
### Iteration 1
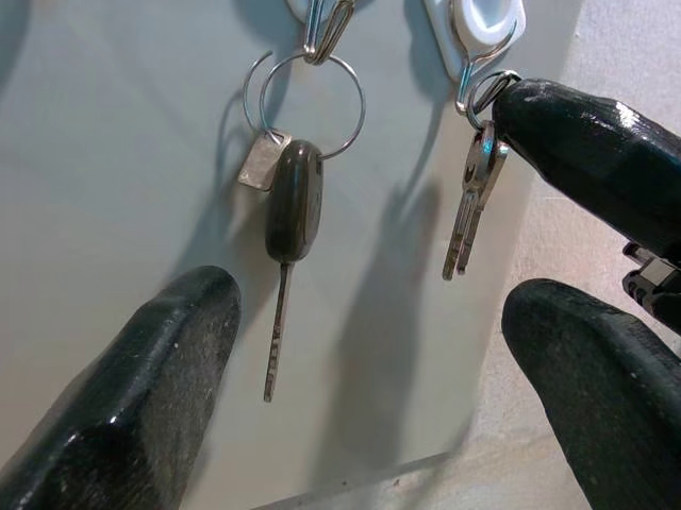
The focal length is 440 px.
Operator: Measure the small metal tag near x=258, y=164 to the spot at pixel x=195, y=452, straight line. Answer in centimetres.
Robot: 7.1
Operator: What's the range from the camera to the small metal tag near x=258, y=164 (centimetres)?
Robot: 11.6
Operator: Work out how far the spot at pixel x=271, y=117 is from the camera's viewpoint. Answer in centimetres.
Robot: 12.7
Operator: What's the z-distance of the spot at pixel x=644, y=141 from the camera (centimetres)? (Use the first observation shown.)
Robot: 12.2
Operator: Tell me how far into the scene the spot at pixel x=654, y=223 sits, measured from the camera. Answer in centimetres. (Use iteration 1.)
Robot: 12.6

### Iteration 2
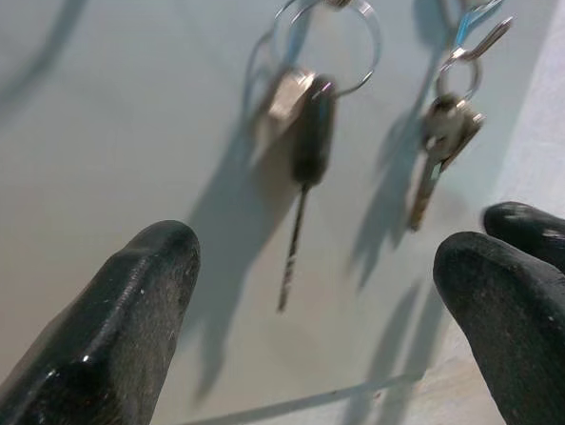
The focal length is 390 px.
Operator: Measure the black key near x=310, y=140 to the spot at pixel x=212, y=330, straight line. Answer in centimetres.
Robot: 8.2
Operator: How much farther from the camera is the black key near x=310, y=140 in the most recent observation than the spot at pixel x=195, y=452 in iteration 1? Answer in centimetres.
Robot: 3.2
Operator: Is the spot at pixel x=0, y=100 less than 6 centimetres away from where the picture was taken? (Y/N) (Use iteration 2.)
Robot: N
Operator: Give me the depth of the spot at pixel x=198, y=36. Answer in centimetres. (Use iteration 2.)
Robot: 11.1
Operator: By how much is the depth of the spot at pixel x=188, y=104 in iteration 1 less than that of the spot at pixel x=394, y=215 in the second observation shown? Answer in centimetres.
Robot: 5.4
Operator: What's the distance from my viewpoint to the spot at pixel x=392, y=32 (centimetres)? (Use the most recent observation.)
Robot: 13.9
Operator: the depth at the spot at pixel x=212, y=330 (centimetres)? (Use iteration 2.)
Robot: 14.7
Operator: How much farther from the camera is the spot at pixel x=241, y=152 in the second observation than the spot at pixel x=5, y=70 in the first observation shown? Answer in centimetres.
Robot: 3.5
